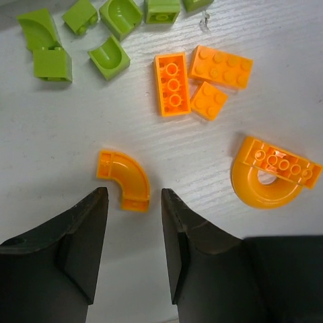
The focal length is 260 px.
Could you estimate how far the orange elbow brick located at 123,175 is from the fingertips of the gripper? Report lengths in mm.
13mm
